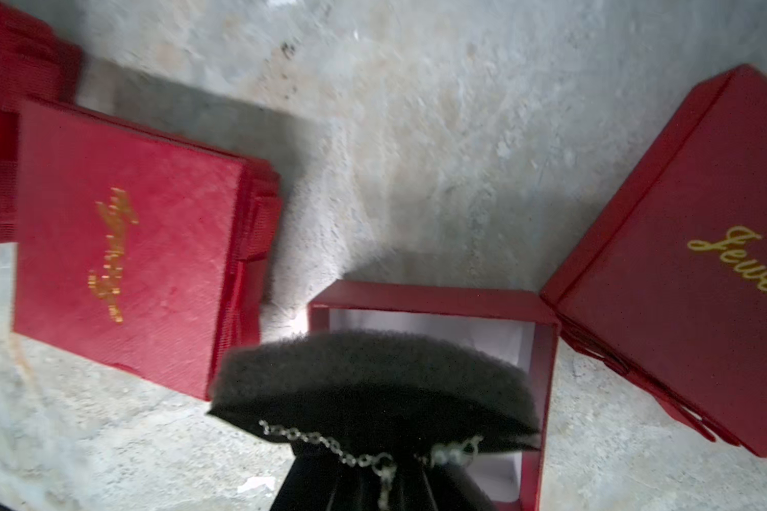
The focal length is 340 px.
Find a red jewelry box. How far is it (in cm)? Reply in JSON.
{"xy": [149, 214], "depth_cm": 11.7}
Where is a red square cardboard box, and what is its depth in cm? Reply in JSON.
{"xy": [414, 310], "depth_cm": 12.0}
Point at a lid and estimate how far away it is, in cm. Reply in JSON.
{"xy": [703, 288], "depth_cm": 11.0}
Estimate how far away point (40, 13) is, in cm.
14.6
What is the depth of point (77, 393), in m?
0.179
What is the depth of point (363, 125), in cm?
13.5
